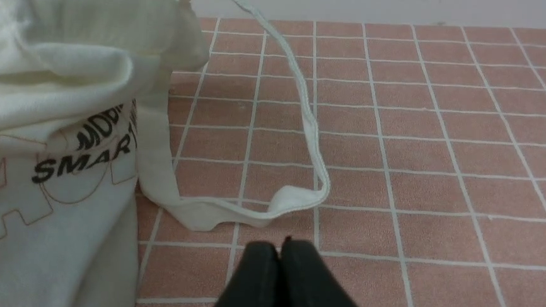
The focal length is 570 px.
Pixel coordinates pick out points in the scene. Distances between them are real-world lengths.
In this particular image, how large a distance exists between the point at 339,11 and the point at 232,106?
0.617 ft

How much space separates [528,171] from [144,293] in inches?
10.39

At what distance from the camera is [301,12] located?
1.866 ft

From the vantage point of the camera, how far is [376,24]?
1.856 feet

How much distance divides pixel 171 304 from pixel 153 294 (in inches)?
0.48

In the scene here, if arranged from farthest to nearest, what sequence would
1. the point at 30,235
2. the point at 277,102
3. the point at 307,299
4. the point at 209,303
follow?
the point at 277,102, the point at 209,303, the point at 30,235, the point at 307,299

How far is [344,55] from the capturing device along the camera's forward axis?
51.5cm

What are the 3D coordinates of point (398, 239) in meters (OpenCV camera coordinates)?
(0.074, 0.050, 0.341)

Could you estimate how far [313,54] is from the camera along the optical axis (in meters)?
0.517

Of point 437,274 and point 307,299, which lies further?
point 437,274

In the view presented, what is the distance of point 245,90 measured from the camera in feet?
1.529

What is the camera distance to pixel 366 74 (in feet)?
1.604

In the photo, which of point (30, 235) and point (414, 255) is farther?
point (414, 255)

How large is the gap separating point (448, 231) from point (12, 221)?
24.1cm

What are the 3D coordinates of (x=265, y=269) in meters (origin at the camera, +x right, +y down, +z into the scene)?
(-0.001, 0.020, 0.100)

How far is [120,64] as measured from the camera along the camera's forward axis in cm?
24.0

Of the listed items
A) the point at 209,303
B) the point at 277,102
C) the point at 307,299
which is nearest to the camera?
the point at 307,299

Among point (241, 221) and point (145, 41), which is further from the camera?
point (241, 221)

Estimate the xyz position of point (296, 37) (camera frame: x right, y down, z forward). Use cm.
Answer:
(2.3, -11.1, 54.4)

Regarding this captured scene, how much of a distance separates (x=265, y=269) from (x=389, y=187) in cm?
28.7

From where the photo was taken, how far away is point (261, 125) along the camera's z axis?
429 mm

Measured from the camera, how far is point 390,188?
0.376m

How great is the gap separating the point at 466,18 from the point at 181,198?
35.9 cm
